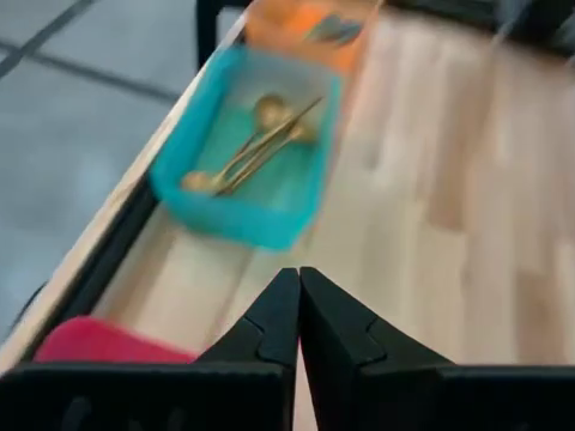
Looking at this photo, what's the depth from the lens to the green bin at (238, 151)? 37.9 cm.
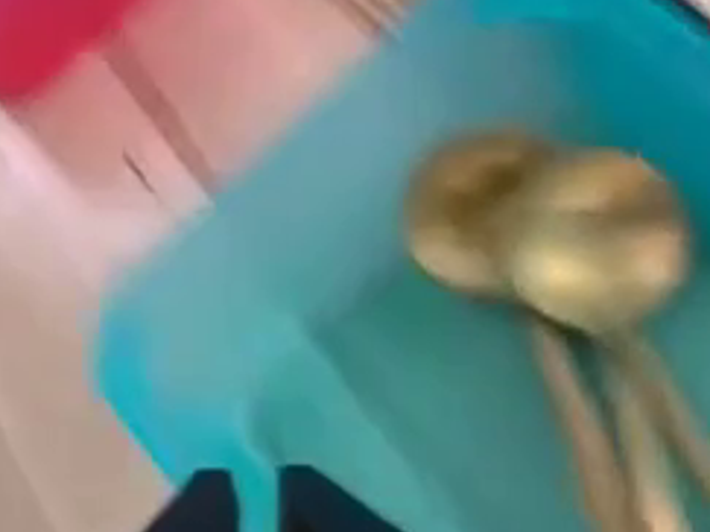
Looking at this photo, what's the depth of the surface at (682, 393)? 22.5 cm.
